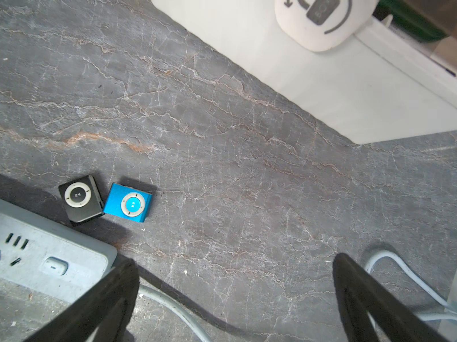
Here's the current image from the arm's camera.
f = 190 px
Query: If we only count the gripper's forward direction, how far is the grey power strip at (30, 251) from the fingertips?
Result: 0.053 m
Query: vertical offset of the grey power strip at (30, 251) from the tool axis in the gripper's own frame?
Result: Down 0.048 m
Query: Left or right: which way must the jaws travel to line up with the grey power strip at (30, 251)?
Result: Left
